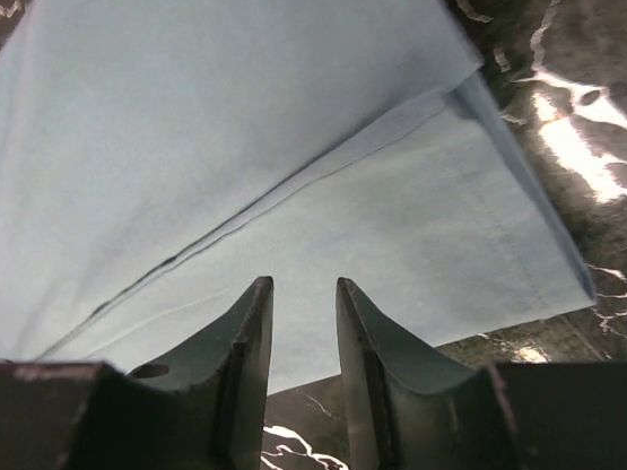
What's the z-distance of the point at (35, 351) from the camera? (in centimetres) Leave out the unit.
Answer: 35.9
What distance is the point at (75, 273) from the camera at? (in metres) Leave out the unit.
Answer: 0.292
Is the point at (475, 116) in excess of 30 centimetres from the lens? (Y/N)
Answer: N
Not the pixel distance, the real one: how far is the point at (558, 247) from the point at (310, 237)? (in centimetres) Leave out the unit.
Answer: 11.1
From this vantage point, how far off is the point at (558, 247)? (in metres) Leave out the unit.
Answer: 0.187
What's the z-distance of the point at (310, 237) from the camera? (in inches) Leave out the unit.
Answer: 8.7
